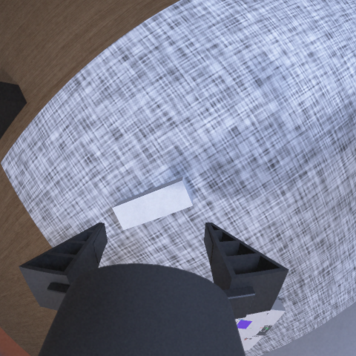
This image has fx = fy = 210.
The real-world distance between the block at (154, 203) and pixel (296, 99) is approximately 24.2 centimeters.
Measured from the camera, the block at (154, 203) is 25.9 centimeters away.
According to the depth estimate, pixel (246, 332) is 29.6 centimeters from the camera.
